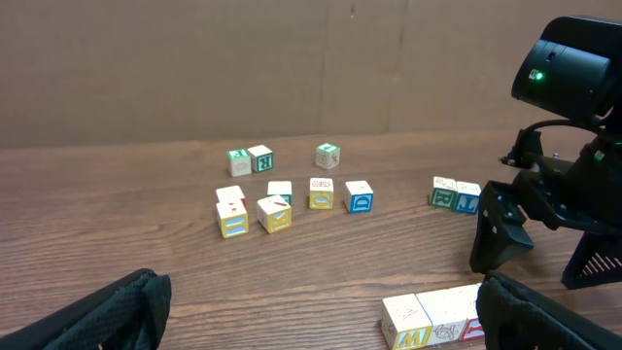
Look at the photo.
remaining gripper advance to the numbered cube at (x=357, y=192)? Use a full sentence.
The along-axis distance from the fingertips to the numbered cube at (x=357, y=192) works out to 28.3 cm.
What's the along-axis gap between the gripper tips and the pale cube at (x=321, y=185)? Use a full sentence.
Measured along the approach axis, the fingertips are short of the pale cube at (x=321, y=185) by 29.8 cm.
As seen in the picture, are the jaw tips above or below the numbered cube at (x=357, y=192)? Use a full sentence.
The jaw tips appear below the numbered cube at (x=357, y=192) in the picture.
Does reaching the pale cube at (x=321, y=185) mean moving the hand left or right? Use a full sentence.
Relative to the gripper, the pale cube at (x=321, y=185) is on the right.
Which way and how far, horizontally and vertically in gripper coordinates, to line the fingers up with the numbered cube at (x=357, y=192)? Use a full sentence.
To center the numbered cube at (x=357, y=192) on the tool axis, the gripper moves 5.8 cm to the right and 12.5 cm down.
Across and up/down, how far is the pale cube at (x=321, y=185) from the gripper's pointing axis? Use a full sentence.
The sideways and vertical offset from the gripper's axis to the pale cube at (x=321, y=185) is 1.2 cm to the right and 12.2 cm down.
